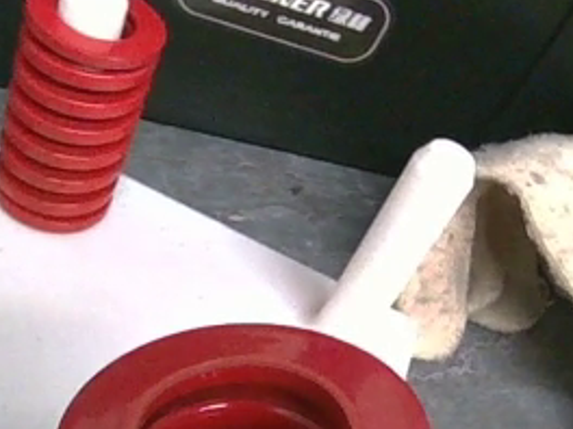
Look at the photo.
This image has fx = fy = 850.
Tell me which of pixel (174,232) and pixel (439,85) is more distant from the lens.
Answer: pixel (439,85)
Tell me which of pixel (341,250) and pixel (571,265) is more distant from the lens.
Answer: pixel (341,250)
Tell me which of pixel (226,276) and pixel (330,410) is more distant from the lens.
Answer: pixel (226,276)
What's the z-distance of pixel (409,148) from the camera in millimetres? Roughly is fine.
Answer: about 285 millimeters
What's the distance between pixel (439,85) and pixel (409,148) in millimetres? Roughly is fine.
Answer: about 26 millimeters
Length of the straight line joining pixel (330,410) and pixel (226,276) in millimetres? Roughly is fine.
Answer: about 142 millimeters
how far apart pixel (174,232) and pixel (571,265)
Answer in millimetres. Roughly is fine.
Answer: about 102 millimeters
